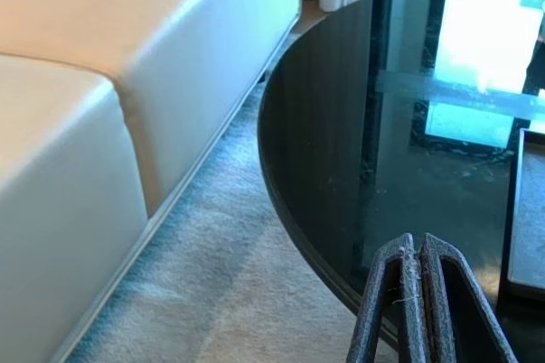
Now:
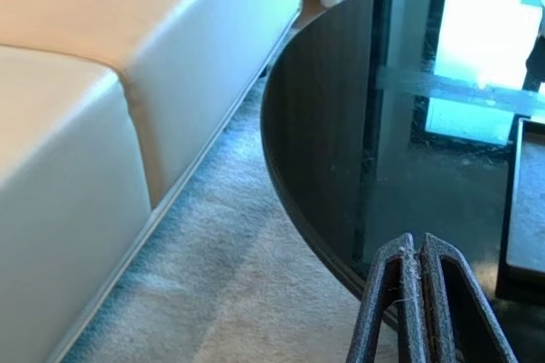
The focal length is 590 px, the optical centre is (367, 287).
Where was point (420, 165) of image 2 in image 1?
[420, 177]
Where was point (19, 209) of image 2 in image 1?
[11, 222]
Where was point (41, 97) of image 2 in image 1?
[34, 107]
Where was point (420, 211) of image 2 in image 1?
[419, 223]
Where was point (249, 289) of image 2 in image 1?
[247, 298]
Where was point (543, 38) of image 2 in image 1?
[544, 44]
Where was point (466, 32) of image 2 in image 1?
[466, 39]
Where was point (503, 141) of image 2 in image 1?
[504, 145]
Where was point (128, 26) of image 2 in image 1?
[124, 34]
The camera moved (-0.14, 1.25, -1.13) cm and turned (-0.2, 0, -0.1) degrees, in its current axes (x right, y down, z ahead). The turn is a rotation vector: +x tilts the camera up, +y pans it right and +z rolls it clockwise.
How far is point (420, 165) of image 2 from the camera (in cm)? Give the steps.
Same point in image 1: (420, 177)
Lens distortion: small
Corrected for the turn = (420, 177) rotated by (0.2, 0, 0.1) degrees = (420, 175)
Shift in y = 175 - 165 = 10 px
Pixels from centre = 175 - 287 = -112 px
Depth = (focal length * move down - pixels from centre * move ahead) / shift = (590 * 1.25 - (-112) * (-1.13)) / 10 = (737.5 - 126.56) / 10 = 610.94 / 10 = 61.1 cm
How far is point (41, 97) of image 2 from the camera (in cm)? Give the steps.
Same point in image 1: (34, 107)
Lens distortion: small
Corrected for the turn = (34, 107) rotated by (0.2, 0, 0.1) degrees = (34, 104)
Shift in x = 34 - 41 = -7 px, too small to triangulate
Estimated depth ~ 70.4 cm
